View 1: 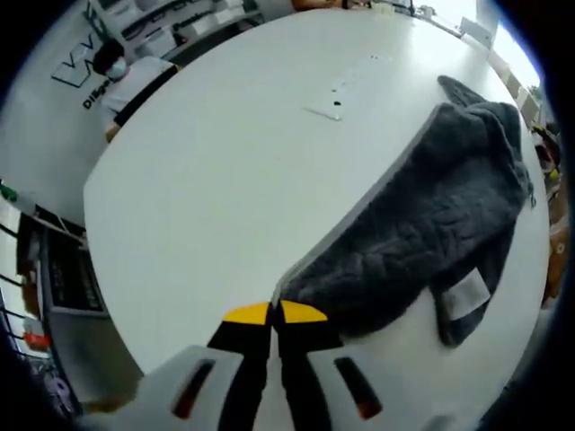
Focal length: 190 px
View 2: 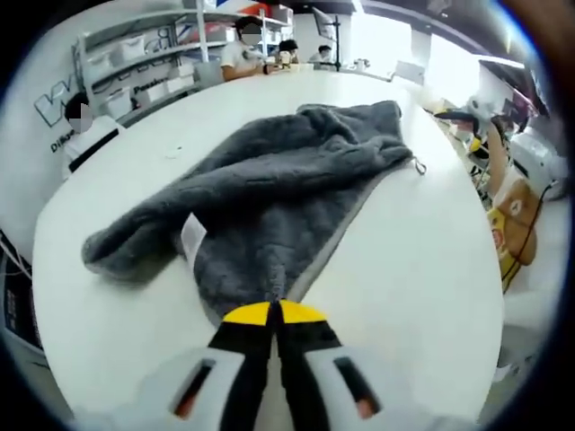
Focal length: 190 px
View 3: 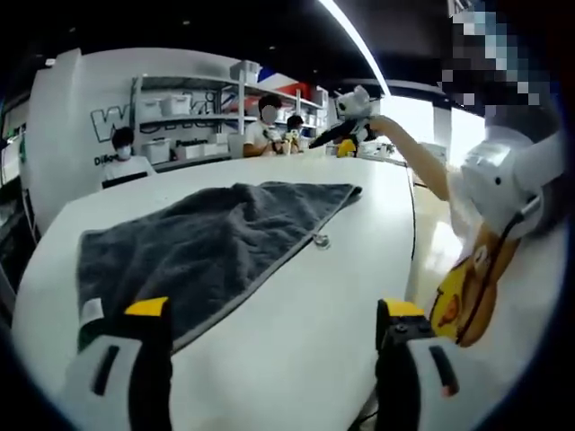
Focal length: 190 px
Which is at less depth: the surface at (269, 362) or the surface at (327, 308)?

The closer one is the surface at (269, 362).

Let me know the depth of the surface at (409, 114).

The depth is 407.8 cm.

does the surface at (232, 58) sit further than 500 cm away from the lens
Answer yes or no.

no

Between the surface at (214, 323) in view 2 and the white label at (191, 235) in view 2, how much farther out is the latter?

It's 2.1 cm deeper.

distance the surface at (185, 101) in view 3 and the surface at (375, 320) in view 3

Best guess: 248.2 cm.

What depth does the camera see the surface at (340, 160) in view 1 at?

About 19.7 cm.

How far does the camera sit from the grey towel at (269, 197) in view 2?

Maybe 19.1 cm.

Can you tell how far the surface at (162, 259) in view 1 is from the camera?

It's about 20.1 cm away.

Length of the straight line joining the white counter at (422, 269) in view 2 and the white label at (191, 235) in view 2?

Somewhere around 21.7 cm.

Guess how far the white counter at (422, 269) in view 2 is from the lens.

That's 14.3 cm.

